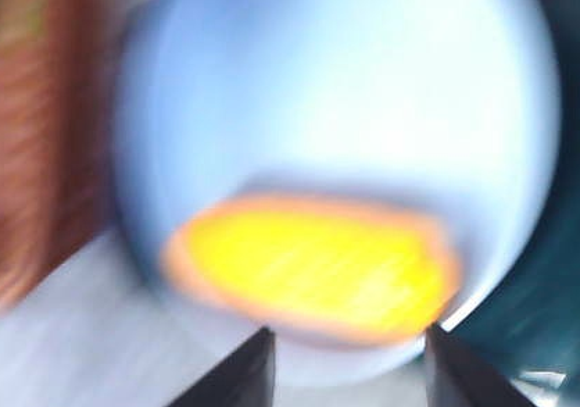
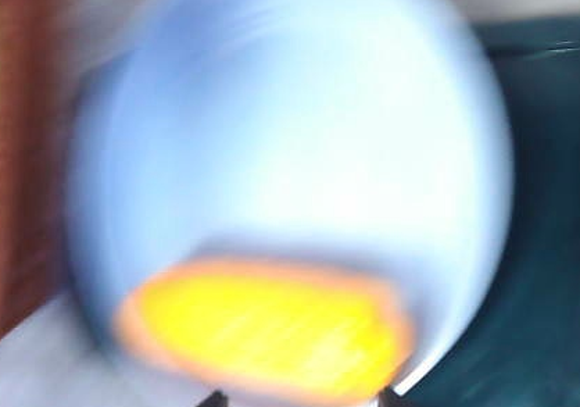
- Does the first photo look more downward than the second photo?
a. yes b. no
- a.
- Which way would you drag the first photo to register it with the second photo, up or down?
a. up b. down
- b.
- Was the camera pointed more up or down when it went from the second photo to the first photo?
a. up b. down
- b.
